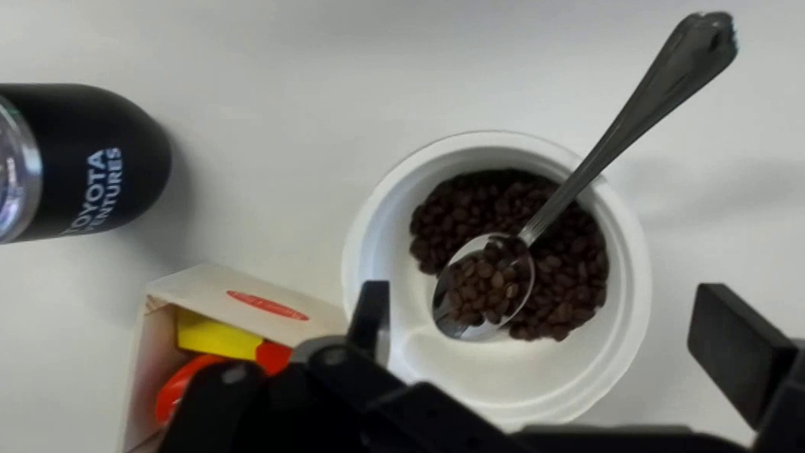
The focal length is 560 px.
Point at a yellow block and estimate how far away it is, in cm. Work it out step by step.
Position in the image: (204, 336)
Opposite edges: (176, 326), (255, 354)
Size in pixels = sqrt((255 - 176)^2 + (354 - 326)^2) = 84 px
Physical size ≈ 5.5 cm
Distance from the camera = focal length * physical size / size in pixels = 560 * 5.5 / 84 = 36.7 cm
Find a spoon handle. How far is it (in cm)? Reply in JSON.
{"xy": [699, 50], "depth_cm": 21.6}
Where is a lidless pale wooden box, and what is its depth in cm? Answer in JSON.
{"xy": [272, 311], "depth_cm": 33.6}
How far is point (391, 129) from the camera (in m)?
0.340
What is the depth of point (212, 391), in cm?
10.3
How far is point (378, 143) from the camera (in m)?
0.343
